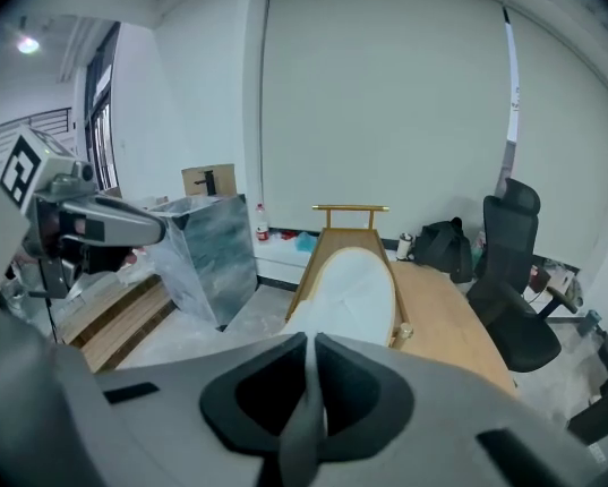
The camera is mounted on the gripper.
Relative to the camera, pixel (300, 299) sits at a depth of 45.8 centimeters.
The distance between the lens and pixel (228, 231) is 102.7 centimeters.
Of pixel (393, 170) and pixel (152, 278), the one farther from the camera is pixel (152, 278).
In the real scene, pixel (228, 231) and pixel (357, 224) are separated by 89.1 centimeters, point to point.
